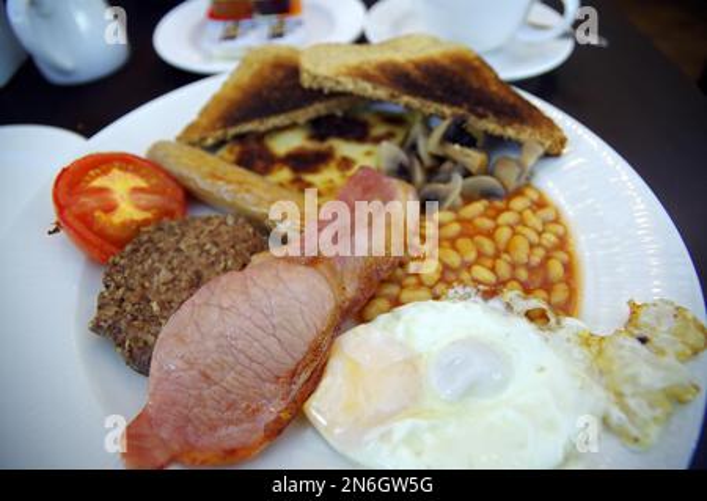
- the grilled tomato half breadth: 2.0 inches
